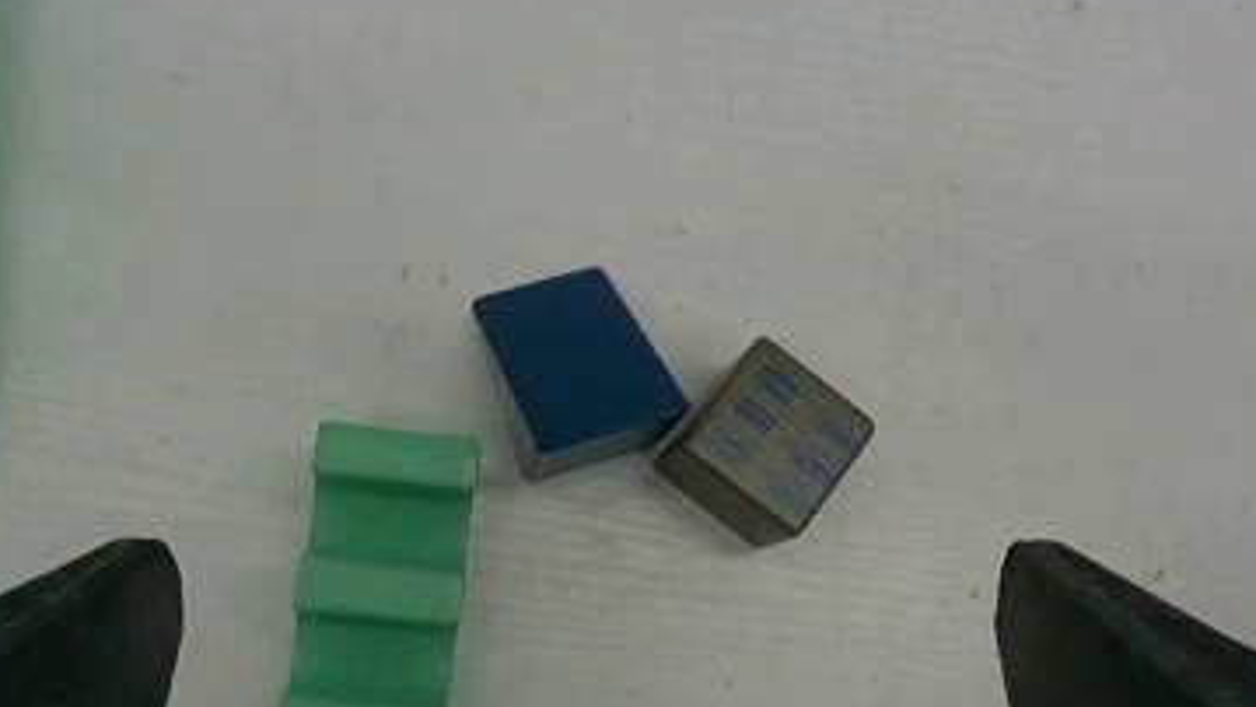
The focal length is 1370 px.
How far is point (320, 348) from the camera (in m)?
0.283
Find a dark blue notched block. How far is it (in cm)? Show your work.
Position in the image: (593, 393)
Opposite edges: (501, 390), (651, 345)
Apparent size = √((651 − 501)² + (390 − 345)²) = 157 px
Physical size ≈ 3.1 cm
Depth = focal length × physical size ÷ apparent size = 1370 × 3.1 ÷ 157 = 27.1 cm
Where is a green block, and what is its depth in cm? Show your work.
Position in the image: (390, 533)
Opposite edges: (298, 583), (465, 604)
Apparent size = √((465 − 298)² + (604 − 583)²) = 168 px
Physical size ≈ 3.0 cm
Depth = focal length × physical size ÷ apparent size = 1370 × 3.0 ÷ 168 = 24.5 cm
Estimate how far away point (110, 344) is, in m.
0.277
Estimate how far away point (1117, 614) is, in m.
0.116
